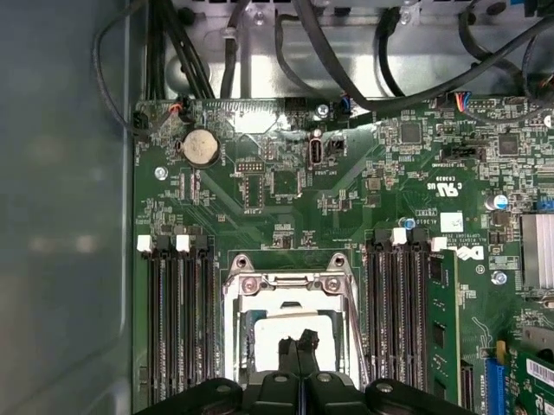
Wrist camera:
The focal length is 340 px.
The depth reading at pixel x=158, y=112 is 204 mm.
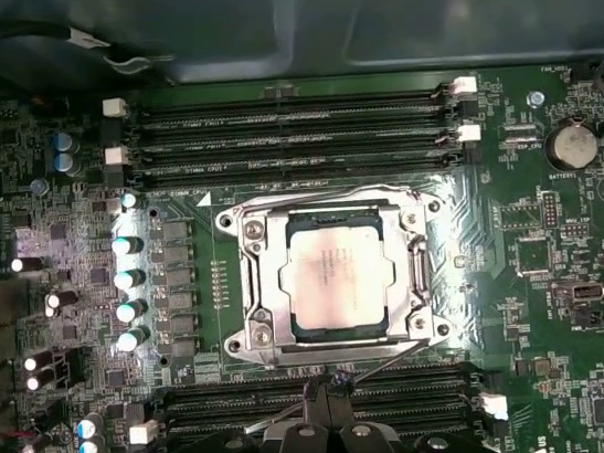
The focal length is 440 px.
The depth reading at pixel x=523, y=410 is 201 mm.
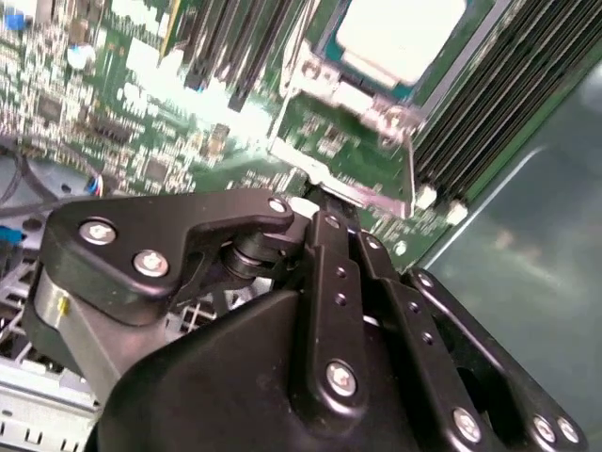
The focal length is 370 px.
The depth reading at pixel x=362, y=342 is 76 mm.
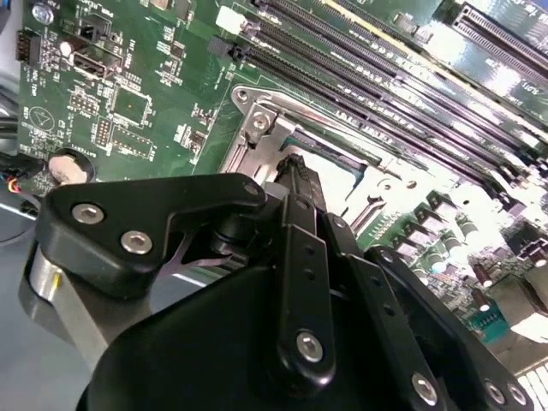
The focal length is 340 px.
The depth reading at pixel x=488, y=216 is 180 mm.
